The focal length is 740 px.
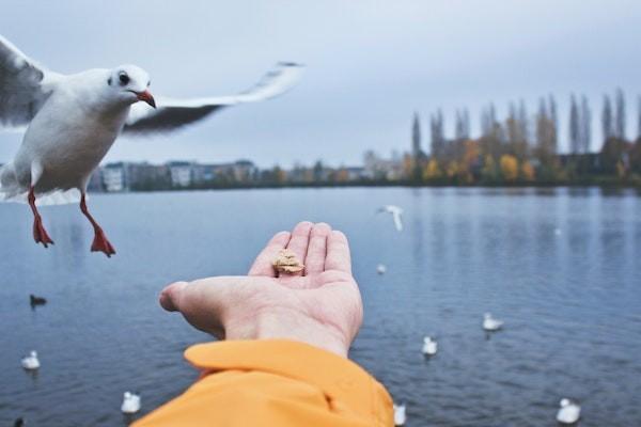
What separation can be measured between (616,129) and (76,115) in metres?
85.1

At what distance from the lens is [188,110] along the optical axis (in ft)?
5.49

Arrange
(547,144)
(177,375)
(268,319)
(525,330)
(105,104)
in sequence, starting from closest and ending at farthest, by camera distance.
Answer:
(105,104), (268,319), (177,375), (525,330), (547,144)

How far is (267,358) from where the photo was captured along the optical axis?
1.09 meters

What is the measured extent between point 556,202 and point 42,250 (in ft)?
157

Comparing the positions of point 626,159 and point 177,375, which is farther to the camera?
point 626,159

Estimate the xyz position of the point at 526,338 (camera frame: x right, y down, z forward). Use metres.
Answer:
(5.25, 3.20, 18.98)

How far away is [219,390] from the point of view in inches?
38.3

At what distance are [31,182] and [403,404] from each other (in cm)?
1374

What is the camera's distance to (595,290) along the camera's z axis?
23969mm

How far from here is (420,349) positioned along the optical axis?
709 inches

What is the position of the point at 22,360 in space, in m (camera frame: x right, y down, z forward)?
(-6.91, 3.41, 17.28)

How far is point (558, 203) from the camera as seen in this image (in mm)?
66250

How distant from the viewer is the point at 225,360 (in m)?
1.10

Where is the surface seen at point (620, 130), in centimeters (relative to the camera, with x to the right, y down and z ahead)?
(3198, -884, 7938)

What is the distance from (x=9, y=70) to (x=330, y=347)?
91cm

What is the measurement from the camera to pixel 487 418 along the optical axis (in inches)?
541

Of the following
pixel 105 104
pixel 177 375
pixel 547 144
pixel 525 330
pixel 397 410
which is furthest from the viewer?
pixel 547 144

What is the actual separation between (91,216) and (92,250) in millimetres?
126

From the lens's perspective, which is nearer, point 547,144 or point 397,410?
point 397,410

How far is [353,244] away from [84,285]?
13086mm

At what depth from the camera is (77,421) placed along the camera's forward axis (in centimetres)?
1409
